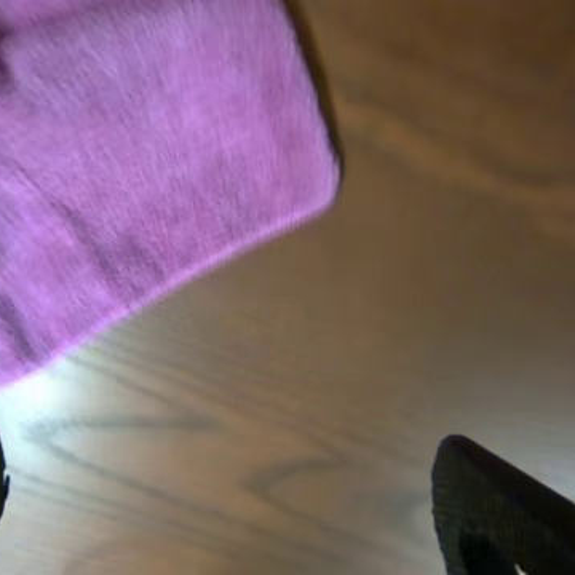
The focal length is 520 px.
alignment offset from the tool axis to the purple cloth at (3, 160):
106 millimeters left, then 21 millimeters up.
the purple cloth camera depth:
258 millimeters.
